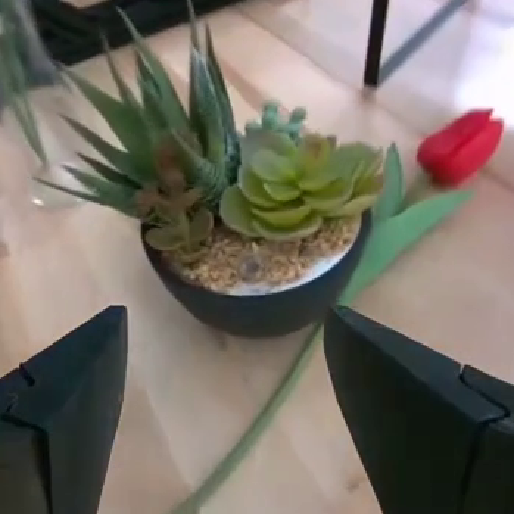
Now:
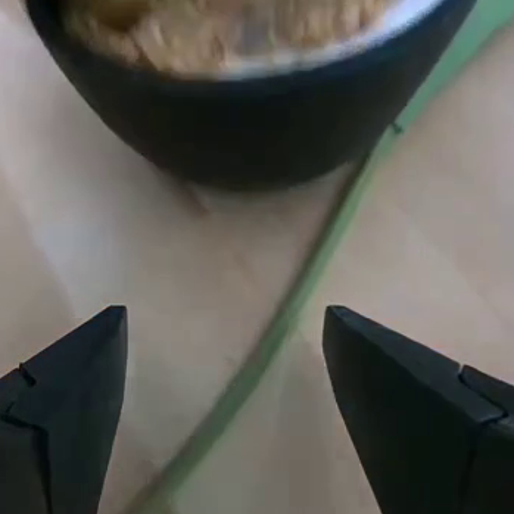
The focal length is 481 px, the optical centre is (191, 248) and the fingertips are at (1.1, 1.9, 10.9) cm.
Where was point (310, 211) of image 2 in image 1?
[288, 352]
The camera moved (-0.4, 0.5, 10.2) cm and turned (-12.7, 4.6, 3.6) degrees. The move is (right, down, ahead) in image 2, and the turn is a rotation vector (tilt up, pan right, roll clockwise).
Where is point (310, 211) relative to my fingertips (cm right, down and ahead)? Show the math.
Same point in image 1: (288, 352)
Lens distortion: small
With the camera's turn undone = (288, 352) rotated by (12.7, -4.6, -3.6) degrees = (249, 238)
Shift in x = 249 − 310 = -61 px
Pixels from centre = 249 − 191 = 58 px
Depth = (focal length × move right − pixels from centre × move ahead) / shift = (481 × (-0.4) − 58 × 10.2) / (-61) = (-192.4 − 591.6) / (-61) = -784 / (-61) = 12.9 cm
Right of the camera = (x − centre x) × depth / focal length = (310 − 191) × 12.9 / 481 = 3.2 cm
Down from the camera = (y − centre y) × depth / focal length = (211 − 248) × 12.9 / 481 = -1.0 cm
Offset = (right, down, depth) − fingertips = (3.2, -1.0, 12.9) − (1.1, 1.9, 10.9) = (2.1, -2.9, 2.0) cm
Between the fingers? no
